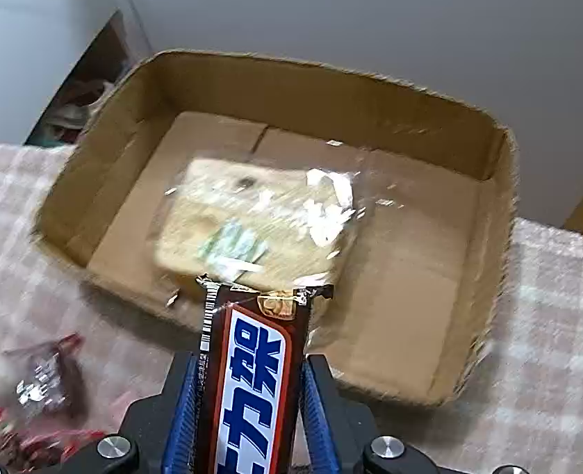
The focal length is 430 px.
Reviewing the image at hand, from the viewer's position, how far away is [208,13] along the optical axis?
0.670m

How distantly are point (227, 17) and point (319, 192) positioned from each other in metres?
0.569

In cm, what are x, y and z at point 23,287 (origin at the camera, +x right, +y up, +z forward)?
(-20.8, -3.8, 28.6)

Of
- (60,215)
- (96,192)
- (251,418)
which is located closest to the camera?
(251,418)

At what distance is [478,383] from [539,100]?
60.8 cm

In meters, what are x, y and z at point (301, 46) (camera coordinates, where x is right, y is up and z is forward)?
(0.023, 0.332, 0.697)

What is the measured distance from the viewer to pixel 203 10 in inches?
26.14

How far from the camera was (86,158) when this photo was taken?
0.867 ft

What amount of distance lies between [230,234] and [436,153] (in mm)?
145

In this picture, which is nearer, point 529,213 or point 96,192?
point 96,192

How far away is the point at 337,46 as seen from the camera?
67.7 centimetres

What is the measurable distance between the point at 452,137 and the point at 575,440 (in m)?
0.203

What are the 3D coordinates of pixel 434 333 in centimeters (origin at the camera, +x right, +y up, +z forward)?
(8.4, -5.4, 23.4)

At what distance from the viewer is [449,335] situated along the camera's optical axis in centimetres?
22.9

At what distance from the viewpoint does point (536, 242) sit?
0.835 ft

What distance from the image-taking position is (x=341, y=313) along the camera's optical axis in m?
0.246

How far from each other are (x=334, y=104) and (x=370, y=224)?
0.272 feet

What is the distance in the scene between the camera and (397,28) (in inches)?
23.75

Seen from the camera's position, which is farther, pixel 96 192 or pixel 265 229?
pixel 96 192

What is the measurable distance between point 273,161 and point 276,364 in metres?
0.217

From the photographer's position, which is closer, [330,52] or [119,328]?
[119,328]

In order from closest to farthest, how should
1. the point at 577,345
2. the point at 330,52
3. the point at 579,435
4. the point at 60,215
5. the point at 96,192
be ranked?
the point at 579,435, the point at 577,345, the point at 60,215, the point at 96,192, the point at 330,52

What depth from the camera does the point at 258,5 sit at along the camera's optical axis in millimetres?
634
